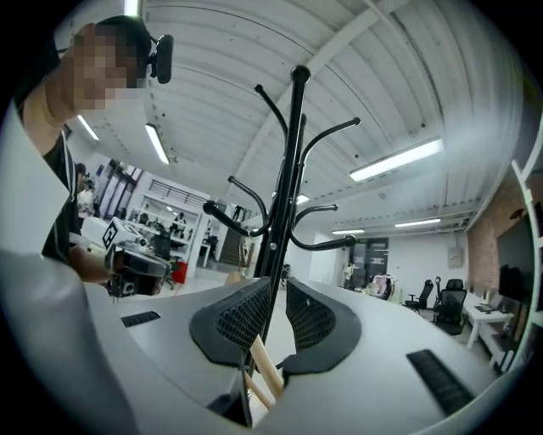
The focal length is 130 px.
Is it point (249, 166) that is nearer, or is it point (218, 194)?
point (249, 166)

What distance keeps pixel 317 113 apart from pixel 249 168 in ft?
5.76

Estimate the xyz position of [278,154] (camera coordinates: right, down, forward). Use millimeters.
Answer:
(30, -1063, 2069)

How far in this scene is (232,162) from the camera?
2622 mm

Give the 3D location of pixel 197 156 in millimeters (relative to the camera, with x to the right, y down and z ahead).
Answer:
(-1858, -1392, 2561)

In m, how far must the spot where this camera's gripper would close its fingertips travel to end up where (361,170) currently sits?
1.83

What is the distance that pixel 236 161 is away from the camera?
2.52 meters

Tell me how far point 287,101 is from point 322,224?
13.927ft

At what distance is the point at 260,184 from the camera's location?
3225 millimetres

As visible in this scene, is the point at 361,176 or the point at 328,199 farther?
the point at 328,199

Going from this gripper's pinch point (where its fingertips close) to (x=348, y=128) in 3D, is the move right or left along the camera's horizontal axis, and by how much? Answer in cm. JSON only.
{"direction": "right", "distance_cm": 90.0}

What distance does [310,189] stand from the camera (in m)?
2.92

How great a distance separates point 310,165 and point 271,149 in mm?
734

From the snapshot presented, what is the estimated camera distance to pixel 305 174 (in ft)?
8.01

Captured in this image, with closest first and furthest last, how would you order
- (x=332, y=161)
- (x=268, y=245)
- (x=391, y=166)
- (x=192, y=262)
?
(x=268, y=245)
(x=391, y=166)
(x=332, y=161)
(x=192, y=262)

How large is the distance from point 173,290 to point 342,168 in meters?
4.07

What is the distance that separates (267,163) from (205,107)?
1.40 m

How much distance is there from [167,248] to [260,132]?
3185mm

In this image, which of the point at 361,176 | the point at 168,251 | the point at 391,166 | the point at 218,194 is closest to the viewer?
the point at 391,166

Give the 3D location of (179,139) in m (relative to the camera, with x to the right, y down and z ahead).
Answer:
(-1.992, -1.567, 2.022)

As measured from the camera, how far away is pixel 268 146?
1941 millimetres

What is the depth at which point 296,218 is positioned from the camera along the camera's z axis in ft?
0.87

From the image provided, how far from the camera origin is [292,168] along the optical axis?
0.27 m

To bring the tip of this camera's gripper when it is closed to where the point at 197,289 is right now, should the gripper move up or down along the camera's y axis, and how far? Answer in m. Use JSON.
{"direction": "down", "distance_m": 1.733}

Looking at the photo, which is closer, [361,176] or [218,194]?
[361,176]

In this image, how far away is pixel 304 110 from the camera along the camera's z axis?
124.0 centimetres

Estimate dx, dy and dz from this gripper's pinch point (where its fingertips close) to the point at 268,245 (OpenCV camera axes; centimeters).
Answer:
(-0.8, 0.1, 12.5)
